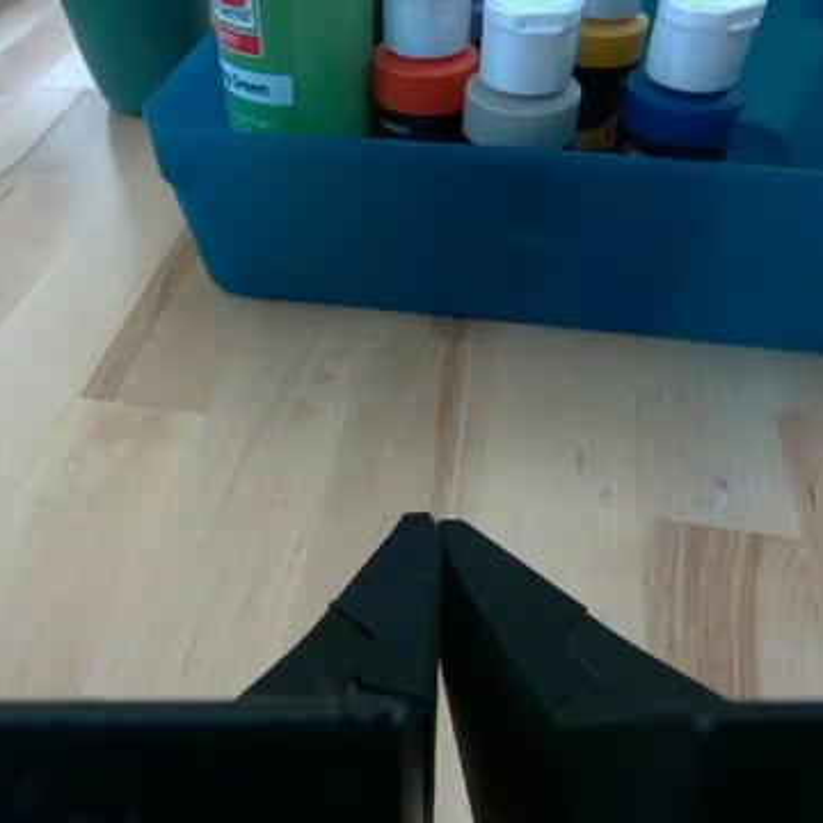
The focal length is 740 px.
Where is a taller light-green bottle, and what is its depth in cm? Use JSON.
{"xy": [293, 42], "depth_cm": 20.8}
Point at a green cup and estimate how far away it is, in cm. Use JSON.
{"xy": [140, 35], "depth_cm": 35.1}
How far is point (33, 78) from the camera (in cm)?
41.2
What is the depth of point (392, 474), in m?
0.22
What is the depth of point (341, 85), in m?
0.23
